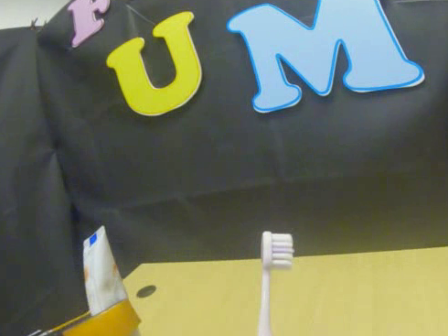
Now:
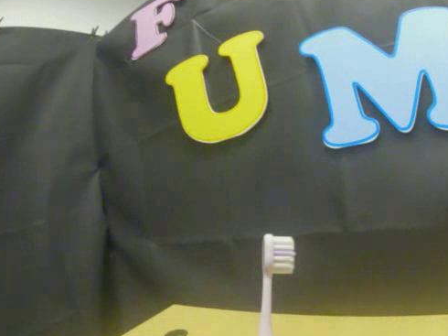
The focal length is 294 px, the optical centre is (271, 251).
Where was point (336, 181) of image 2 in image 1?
[268, 141]
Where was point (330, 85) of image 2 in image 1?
[256, 57]
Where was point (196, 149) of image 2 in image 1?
[141, 122]
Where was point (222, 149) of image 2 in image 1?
[165, 120]
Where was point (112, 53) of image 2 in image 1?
[53, 42]
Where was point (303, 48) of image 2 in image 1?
[230, 26]
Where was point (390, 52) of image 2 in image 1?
[310, 25]
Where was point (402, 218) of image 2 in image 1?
[326, 170]
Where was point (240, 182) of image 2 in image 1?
[184, 149]
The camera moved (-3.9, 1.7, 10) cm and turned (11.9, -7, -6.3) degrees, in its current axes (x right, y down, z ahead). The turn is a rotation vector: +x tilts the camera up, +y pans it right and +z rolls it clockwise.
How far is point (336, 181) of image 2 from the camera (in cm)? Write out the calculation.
Match in image 1: (268, 141)
Lens distortion: too large to triangulate
Estimated depth ≈ 56.7 cm
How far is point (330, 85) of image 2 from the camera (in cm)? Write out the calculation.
Match in image 1: (256, 57)
Lens distortion: too large to triangulate
Estimated depth ≈ 51.4 cm
